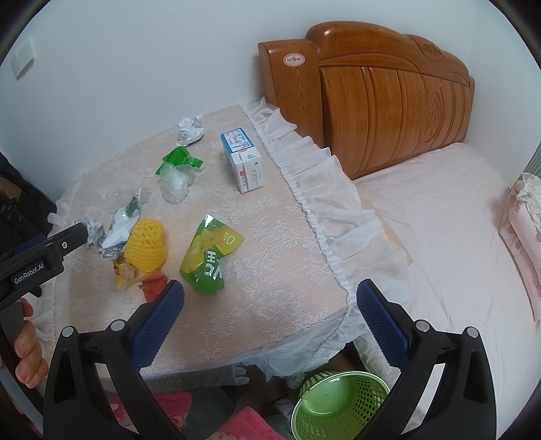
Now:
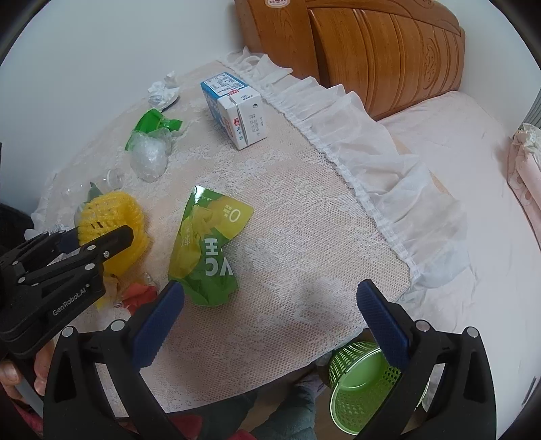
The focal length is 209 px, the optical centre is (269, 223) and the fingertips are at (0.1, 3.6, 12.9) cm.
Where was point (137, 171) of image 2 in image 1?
[164, 193]
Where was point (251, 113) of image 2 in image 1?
[253, 169]
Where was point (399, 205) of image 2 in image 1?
[347, 248]
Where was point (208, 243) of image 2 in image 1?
[210, 254]
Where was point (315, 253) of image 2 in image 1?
[279, 273]
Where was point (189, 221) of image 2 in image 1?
[199, 238]
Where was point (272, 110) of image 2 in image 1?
[271, 164]
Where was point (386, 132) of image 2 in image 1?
[354, 191]
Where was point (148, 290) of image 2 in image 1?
[161, 278]
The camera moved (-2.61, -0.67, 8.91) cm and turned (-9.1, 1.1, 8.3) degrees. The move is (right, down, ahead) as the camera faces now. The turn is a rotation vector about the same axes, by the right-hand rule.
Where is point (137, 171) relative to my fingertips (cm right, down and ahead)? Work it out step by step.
Same point in image 1: (164, 193)
Lens distortion: too large to triangulate
Depth by eye ≈ 23.4 cm
Right of the camera ≈ -17.7 cm
Down from the camera ≈ -7.0 cm
Offset = (right, down, depth) − fingertips = (-17.7, -7.0, 23.4) − (0.1, 3.6, 12.9) = (-17.8, -10.6, 10.5) cm
If I closed now, would that point be between the fingertips? no
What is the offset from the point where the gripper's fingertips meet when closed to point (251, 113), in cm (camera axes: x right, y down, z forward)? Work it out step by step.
Same point in image 1: (253, 169)
Lens distortion: too large to triangulate
Depth by eye ≈ 20.0 cm
Right of the camera ≈ -1.9 cm
Down from the camera ≈ -11.7 cm
Offset = (right, down, depth) − fingertips = (-1.9, -11.7, 20.0) − (0.1, 3.6, 12.9) = (-2.0, -15.3, 7.1) cm
If I closed now, would that point be between the fingertips? no
